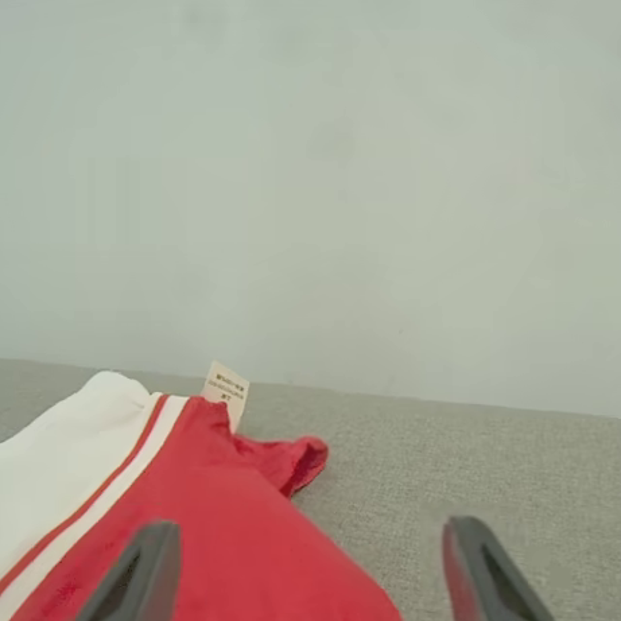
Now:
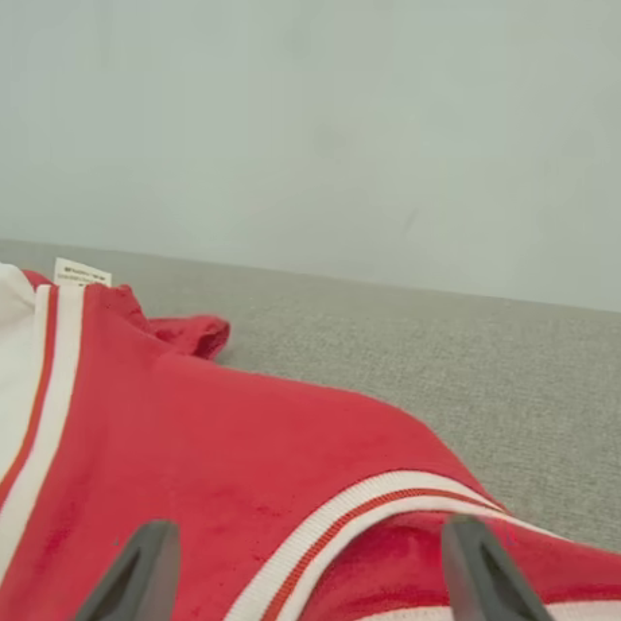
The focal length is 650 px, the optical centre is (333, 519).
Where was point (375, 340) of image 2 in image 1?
[382, 456]
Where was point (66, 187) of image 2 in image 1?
[93, 312]
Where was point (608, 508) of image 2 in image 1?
[594, 606]
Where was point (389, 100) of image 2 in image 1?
[383, 235]
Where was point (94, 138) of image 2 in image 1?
[119, 270]
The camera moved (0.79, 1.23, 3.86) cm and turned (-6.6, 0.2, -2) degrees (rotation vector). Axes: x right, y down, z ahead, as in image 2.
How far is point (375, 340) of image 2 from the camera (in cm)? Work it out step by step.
Match in image 1: (382, 456)
Lens distortion: small
With the camera's turn undone = (382, 456) rotated by (6.6, -0.2, 2) degrees = (384, 381)
Parallax in y = 381 − 340 = 41 px
Pixels from centre = 381 − 519 = -138 px
Depth = (focal length × move down − pixels from centre × move ahead) / parallax = (650 × 1.23 − (-138) × 3.86) / 41 = (799.5 − (-532.68)) / 41 = 1332.18 / 41 = 32.5 cm
